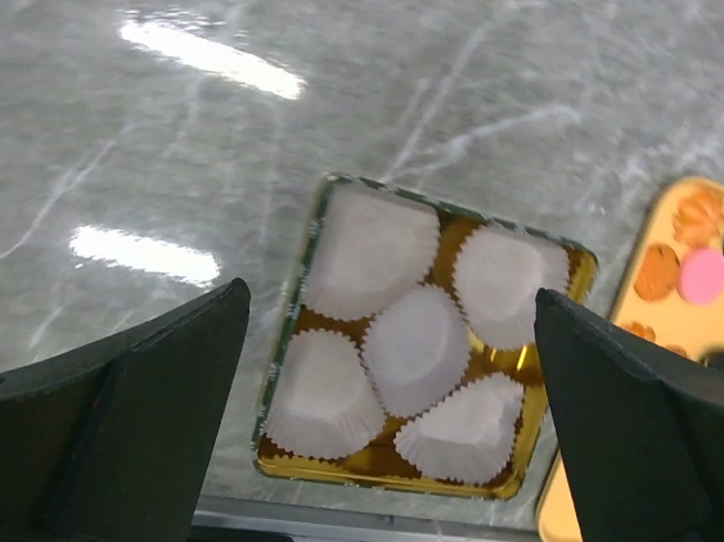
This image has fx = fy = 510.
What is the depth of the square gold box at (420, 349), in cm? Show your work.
Actual size ~ 17.5 cm
Opposite edges: (380, 485), (463, 208)
Size in pixels = sqrt((463 - 380)**2 + (485 - 208)**2) = 289 px
Distance from the camera = focal length * actual size / size in pixels = 510 * 17.5 / 289 = 30.9 cm
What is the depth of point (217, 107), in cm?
28.2
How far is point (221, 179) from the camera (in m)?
0.29
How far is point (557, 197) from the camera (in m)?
0.35
